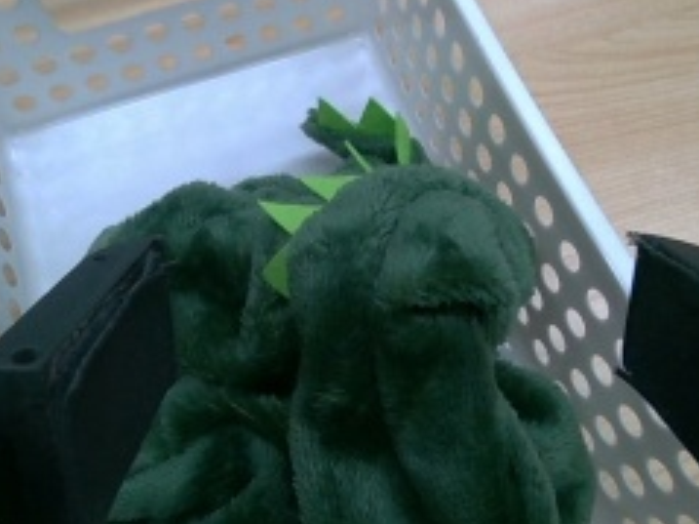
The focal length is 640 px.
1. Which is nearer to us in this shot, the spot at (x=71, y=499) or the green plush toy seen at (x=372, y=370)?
the spot at (x=71, y=499)
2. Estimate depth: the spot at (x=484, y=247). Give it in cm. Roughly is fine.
13 centimetres
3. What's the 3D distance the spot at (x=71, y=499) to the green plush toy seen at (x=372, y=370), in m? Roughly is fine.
0.07 metres
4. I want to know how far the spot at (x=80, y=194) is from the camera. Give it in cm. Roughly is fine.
24 centimetres
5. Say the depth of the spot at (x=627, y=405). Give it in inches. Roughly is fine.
6 inches
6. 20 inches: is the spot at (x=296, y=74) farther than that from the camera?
no
